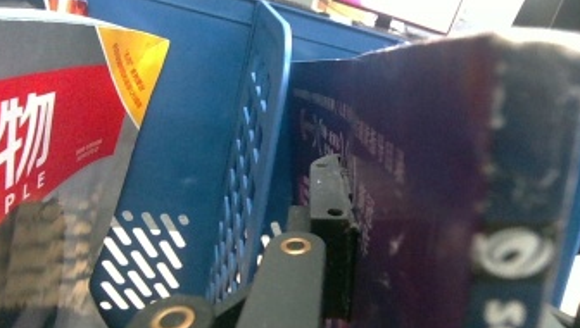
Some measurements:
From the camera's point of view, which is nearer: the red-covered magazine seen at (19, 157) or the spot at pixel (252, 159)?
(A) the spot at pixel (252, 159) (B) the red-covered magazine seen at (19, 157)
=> B
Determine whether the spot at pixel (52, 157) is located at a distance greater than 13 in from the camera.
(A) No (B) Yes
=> A
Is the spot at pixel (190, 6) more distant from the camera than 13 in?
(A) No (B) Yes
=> A
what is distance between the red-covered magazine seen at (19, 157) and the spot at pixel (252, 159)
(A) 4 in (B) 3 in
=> B
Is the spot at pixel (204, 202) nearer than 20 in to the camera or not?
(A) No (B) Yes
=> B
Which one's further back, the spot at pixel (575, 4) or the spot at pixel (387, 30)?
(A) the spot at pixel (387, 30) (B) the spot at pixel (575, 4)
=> A
